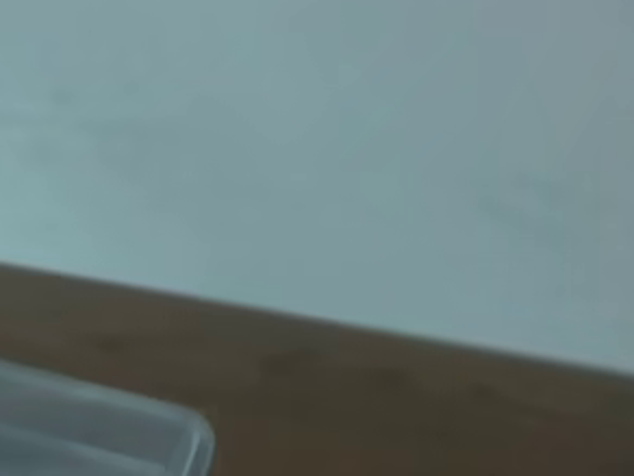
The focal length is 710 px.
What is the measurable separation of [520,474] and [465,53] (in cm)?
30.6

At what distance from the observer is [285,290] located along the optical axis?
0.63m

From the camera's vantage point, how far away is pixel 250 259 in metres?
0.62

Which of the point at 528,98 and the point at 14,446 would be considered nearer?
the point at 14,446

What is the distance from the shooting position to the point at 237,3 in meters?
0.54

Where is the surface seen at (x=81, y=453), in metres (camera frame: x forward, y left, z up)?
(0.308, 0.108, -0.100)

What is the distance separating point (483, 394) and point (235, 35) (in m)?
0.34

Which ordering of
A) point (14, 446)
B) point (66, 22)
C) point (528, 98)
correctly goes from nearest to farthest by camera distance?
point (14, 446) → point (66, 22) → point (528, 98)

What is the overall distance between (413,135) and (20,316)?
0.35 metres

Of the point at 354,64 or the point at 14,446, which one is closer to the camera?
the point at 14,446

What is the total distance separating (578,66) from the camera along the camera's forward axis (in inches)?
22.51

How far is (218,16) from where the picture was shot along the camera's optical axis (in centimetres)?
54.5

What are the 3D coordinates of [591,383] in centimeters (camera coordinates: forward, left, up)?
(62.9, -22.6, -12.3)

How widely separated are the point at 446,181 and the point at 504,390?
173 mm

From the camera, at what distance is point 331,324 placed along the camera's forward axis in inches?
24.85

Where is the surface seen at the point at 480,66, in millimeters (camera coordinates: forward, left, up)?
(569, -120, 128)

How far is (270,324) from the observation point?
1.992ft

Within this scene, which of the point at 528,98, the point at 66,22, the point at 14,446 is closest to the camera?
the point at 14,446

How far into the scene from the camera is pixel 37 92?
0.56 metres

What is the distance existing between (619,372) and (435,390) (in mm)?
194

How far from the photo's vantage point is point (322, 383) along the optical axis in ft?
1.76

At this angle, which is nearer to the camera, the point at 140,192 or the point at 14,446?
the point at 14,446

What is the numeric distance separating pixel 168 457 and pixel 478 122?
15.10 inches
